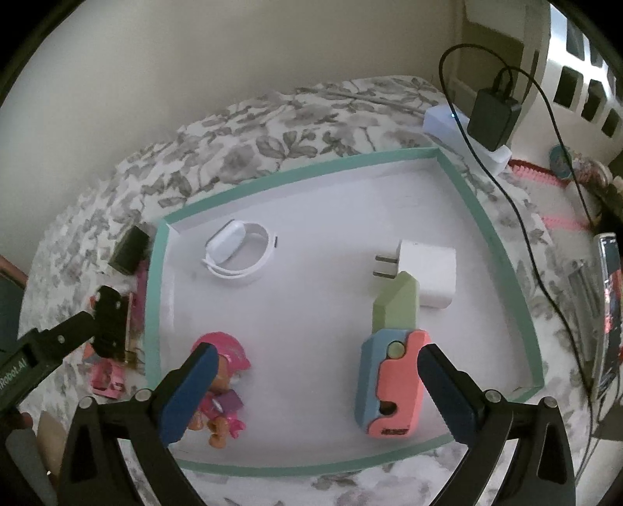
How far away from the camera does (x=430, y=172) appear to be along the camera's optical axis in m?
0.21

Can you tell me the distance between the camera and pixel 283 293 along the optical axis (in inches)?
7.31

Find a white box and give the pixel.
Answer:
(456, 129)

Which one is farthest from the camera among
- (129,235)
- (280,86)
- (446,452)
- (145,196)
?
(280,86)

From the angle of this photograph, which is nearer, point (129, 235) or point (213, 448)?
point (213, 448)

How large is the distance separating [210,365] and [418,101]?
1.370 feet

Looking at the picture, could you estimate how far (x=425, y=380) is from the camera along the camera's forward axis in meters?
0.09

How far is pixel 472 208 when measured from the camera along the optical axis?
0.17 m

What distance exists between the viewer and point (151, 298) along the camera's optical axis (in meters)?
0.18

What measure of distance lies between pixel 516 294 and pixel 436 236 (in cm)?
8.4

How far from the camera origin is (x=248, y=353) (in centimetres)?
17.1

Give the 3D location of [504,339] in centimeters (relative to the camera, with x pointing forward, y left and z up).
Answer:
(14.1, -14.9, -5.1)

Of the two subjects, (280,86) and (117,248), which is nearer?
(117,248)

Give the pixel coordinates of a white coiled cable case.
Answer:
(238,253)

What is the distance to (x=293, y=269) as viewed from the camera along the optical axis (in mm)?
192

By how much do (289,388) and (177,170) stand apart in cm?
32.9

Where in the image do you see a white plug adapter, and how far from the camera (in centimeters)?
(428, 269), 14.6 centimeters

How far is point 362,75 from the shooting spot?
34.7 cm

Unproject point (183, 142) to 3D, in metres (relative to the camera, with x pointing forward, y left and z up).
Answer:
(0.325, 0.231, 0.230)

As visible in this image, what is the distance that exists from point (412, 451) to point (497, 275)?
14.8cm
